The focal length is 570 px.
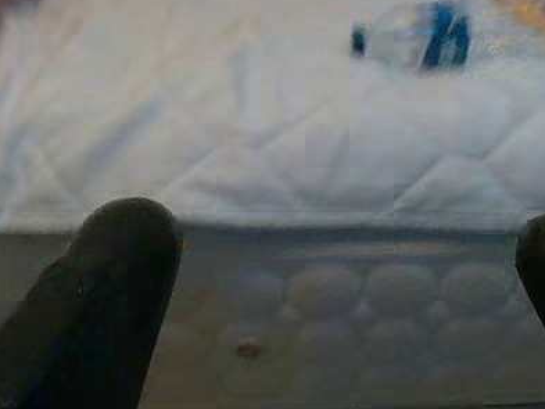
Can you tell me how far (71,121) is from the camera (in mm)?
490

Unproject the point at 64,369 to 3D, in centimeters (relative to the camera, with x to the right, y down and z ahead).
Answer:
(-2.2, 1.8, 6.3)

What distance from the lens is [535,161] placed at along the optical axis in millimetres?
455

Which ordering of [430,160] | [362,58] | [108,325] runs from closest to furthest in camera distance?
[108,325] < [430,160] < [362,58]

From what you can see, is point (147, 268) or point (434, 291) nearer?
point (147, 268)

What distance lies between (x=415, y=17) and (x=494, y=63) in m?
0.090

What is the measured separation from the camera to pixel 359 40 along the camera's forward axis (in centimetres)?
55.4

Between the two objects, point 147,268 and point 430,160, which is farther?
point 430,160

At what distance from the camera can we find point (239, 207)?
445 millimetres

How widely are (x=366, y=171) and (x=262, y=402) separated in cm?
27.6

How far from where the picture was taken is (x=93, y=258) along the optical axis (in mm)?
79

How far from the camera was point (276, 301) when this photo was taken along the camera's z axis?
0.500 metres

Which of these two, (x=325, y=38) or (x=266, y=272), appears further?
(x=325, y=38)

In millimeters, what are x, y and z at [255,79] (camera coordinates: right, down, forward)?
(-15, -116, 529)

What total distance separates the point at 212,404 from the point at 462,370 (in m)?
0.253

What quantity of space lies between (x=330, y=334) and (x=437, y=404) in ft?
0.518

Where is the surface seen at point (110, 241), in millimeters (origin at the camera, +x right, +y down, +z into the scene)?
(-23, 5, 84)

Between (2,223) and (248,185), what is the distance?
0.197 meters

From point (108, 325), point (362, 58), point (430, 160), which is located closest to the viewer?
point (108, 325)

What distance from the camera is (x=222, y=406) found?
59.0 centimetres

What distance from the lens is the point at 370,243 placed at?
463 mm

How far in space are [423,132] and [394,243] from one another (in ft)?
0.321

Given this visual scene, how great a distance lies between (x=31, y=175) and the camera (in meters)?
0.469
